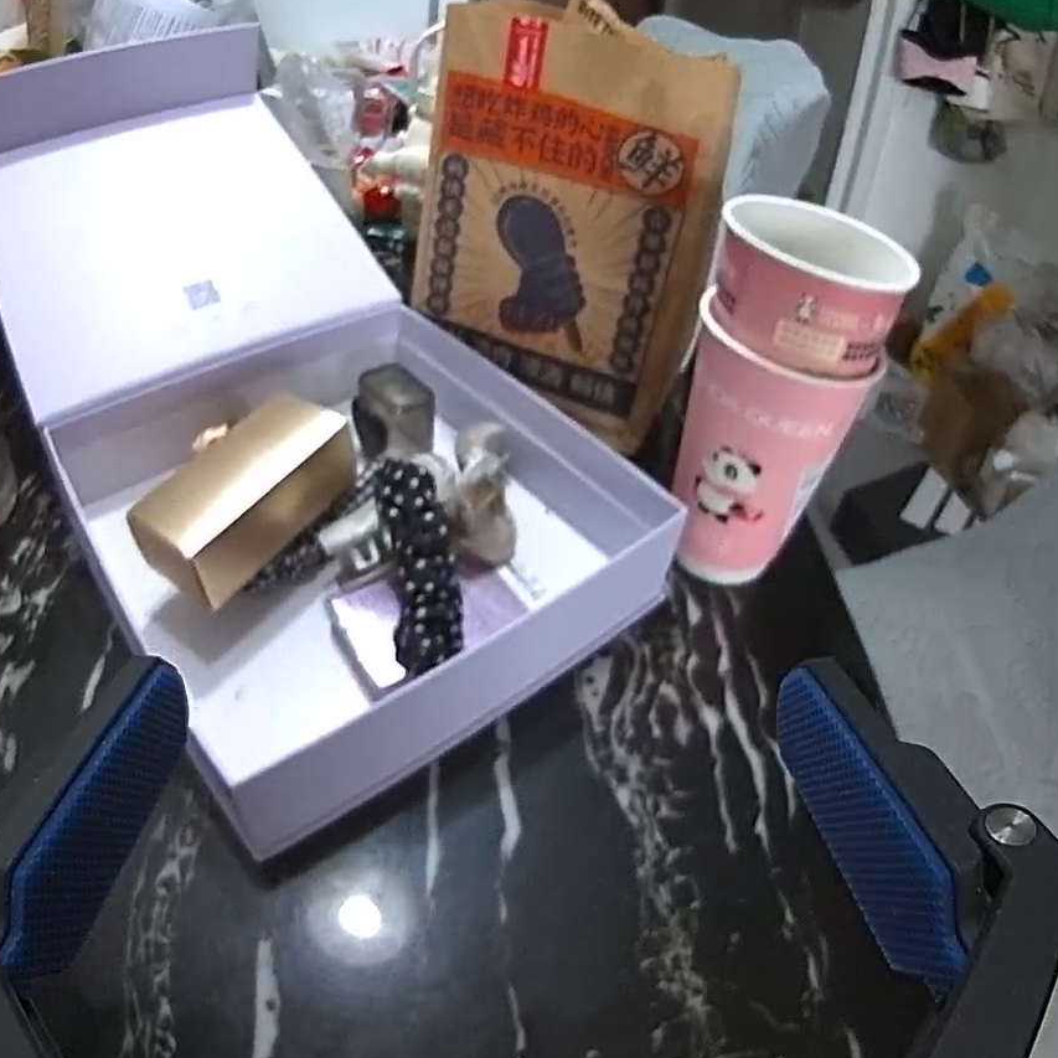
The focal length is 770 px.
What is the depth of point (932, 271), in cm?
191.3
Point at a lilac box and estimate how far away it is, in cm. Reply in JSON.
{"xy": [177, 275], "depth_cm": 40.1}
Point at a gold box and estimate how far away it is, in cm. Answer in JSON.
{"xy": [253, 488], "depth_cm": 30.6}
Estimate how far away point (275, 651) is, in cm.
31.3
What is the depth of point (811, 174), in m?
1.958
